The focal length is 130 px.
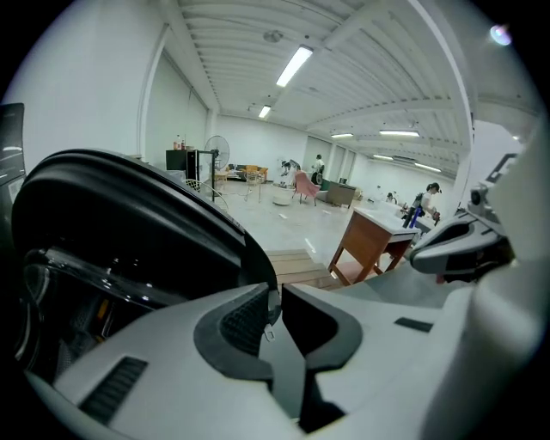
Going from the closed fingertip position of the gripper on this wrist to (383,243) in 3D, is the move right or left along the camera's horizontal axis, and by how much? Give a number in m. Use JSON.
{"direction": "right", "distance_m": 0.774}

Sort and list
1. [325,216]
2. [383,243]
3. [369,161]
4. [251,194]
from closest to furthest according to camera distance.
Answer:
[383,243] < [325,216] < [251,194] < [369,161]

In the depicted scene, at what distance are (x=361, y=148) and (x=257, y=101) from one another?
219.67 inches

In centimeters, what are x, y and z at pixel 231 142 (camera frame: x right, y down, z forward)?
(-186.8, -336.9, 499.1)

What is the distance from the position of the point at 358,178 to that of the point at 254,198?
6407 mm

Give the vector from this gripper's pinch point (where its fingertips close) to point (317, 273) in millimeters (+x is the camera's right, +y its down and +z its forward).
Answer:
(379, 436, 980)

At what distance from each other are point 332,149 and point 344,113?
2812 mm

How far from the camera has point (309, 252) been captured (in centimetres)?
175.9

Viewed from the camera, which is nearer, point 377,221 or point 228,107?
point 377,221

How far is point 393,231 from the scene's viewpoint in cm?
70.3

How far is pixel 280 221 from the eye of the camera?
2.470 meters

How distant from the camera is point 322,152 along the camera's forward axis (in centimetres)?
601.0

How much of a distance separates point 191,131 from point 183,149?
5.380 feet

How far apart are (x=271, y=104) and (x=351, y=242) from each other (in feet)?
15.944

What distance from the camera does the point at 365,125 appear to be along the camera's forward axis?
11.191 feet

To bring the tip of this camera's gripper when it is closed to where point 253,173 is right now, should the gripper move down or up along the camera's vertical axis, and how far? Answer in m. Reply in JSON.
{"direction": "up", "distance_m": 1.919}

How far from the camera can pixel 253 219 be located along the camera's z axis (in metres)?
2.343

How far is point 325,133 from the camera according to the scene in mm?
5455

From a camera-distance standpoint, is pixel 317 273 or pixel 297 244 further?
pixel 297 244

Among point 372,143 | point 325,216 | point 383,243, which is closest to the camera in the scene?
point 383,243

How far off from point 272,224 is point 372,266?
1681mm

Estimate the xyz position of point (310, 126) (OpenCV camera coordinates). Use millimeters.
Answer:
(1596, -4131, 4926)

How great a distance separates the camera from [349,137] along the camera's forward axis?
501.1 cm

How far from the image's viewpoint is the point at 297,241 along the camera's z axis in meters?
1.969

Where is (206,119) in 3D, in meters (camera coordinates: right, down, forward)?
(-2.460, -3.653, 3.676)

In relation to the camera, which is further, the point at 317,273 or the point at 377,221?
the point at 317,273

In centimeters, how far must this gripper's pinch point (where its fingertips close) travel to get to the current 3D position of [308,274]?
108.6
